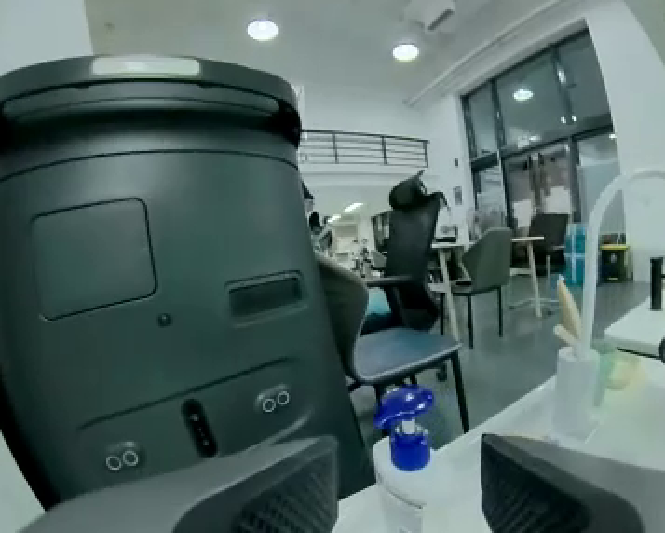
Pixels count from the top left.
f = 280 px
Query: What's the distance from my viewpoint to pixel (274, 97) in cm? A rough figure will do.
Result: 40
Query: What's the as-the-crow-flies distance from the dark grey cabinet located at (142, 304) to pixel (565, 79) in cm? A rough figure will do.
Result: 633
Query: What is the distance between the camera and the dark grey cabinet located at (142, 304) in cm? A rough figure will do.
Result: 35
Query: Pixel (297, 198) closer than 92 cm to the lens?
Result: Yep
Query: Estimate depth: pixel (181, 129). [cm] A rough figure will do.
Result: 38
